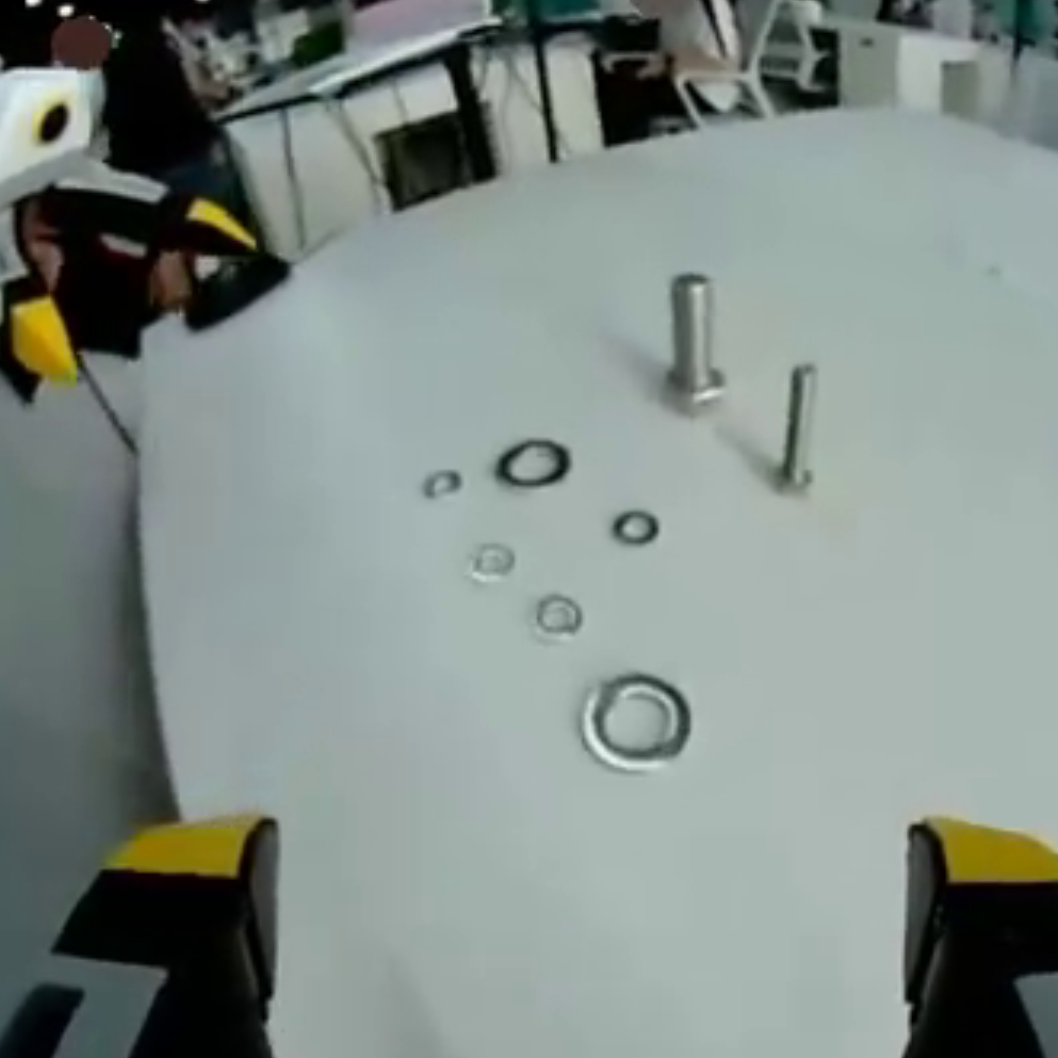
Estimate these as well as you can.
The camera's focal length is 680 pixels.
The breadth of the washer at (624, 688) is about 0.03 m.
